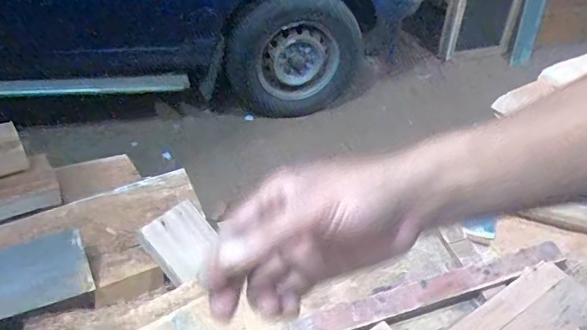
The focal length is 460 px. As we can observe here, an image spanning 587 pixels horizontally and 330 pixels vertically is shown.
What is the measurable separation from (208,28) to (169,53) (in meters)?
0.209

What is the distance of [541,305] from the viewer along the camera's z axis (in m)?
0.543

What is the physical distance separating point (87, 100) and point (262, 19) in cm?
83.4

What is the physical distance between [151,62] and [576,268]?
1.661 m

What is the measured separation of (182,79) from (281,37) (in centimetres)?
47.0

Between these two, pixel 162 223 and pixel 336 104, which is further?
pixel 336 104

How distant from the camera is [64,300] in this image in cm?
71.1

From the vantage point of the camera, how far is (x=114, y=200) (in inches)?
32.88

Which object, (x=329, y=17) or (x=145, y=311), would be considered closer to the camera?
(x=145, y=311)

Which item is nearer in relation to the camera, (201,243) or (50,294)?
(50,294)

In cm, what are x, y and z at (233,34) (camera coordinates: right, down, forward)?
(-23.7, -52.4, 188.9)

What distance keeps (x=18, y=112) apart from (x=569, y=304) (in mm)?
2074

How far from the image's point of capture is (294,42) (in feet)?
6.793

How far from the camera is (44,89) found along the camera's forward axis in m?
1.959

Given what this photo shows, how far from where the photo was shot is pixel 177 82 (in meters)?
2.064

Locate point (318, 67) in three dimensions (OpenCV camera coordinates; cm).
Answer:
(12.3, -46.9, 223.2)

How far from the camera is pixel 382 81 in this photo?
102.94 inches

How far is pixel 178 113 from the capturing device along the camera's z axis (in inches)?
85.44

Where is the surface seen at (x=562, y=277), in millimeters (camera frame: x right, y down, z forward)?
(344, 143, 576)

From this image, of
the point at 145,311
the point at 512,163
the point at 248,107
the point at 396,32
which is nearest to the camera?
the point at 512,163

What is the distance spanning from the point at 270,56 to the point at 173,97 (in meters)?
0.474

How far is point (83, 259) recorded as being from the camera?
28.85 inches

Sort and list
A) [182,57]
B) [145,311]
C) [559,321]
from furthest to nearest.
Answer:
[182,57]
[145,311]
[559,321]
